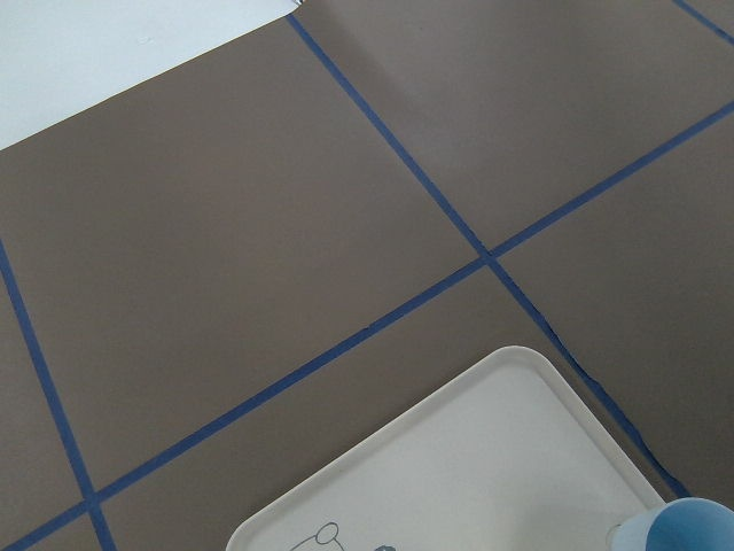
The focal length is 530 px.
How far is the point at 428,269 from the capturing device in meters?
0.502

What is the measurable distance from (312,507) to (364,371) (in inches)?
4.58

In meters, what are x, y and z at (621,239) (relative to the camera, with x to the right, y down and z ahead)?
(0.240, -0.037, 0.505)

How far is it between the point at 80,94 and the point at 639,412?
0.792m

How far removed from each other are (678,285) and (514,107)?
0.806 feet

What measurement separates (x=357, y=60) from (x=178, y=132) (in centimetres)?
21.8

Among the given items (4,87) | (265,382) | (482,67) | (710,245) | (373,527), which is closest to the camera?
(373,527)

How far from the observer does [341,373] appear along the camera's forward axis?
0.464 m

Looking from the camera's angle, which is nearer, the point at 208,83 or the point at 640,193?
the point at 640,193

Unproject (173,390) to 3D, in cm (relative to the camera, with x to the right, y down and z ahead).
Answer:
(-16.9, 9.8, 46.5)

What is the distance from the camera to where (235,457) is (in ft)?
1.445

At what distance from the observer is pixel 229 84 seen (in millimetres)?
608

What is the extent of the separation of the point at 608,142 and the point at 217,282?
42.0cm

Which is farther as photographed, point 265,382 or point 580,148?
point 580,148

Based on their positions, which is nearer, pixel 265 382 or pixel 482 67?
pixel 265 382

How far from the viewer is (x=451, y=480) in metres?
0.423

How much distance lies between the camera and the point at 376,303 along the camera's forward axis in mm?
491

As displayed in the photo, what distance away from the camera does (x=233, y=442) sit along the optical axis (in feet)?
1.461

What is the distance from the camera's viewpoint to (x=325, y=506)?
16.52 inches

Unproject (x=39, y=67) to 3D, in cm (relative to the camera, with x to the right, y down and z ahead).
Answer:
(-48.0, -30.9, 77.6)

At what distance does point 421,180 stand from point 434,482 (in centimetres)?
28.8

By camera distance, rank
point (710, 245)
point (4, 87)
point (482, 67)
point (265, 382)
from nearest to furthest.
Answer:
point (265, 382) < point (710, 245) < point (482, 67) < point (4, 87)

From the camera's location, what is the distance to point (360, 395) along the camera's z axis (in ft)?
1.497
